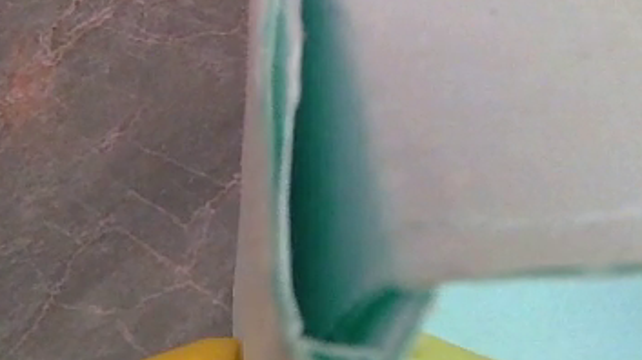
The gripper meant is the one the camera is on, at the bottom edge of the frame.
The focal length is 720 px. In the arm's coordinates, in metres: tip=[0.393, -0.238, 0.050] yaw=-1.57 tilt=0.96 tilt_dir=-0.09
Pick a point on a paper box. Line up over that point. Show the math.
Paper box: pixel (537, 59)
Where the gripper would land: (285, 351)
Error right in the picture ≈ 0.018 m
Error up in the picture ≈ 0.018 m
Picture right, in the arm's axes = (cos(yaw), sin(yaw)) = (cos(-1.57), sin(-1.57)) = (0.001, -1.000)
Picture up, in the arm's axes = (-sin(yaw), cos(yaw)) = (1.000, 0.001)
Move = error right × picture right + error up × picture up = 0.018 × (0.001, -1.000) + 0.018 × (1.000, 0.001) = (0.018, -0.018) m
New position = tip + move = (0.393, -0.238) + (0.018, -0.018) = (0.411, -0.256) m
Length of the move = √(0.018² + (-0.018)²) = 0.025 m
Lined up before moving (within 0.02 m)? 0.025 ≥ 0.02, so no
